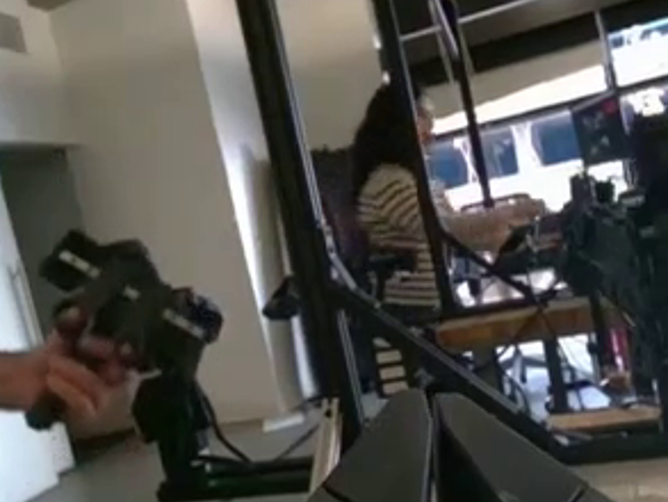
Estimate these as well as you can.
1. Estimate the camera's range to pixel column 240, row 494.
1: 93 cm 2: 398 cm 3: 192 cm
1
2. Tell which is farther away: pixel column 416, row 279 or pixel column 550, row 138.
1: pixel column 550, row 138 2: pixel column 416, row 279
1
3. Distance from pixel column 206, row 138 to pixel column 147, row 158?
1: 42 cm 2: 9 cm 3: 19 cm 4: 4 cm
1
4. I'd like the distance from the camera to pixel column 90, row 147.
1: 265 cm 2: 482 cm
2
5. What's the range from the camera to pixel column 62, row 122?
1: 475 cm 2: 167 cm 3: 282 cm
1
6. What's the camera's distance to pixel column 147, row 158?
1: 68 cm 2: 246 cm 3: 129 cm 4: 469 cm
4
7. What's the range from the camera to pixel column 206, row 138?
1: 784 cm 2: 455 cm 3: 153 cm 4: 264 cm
2
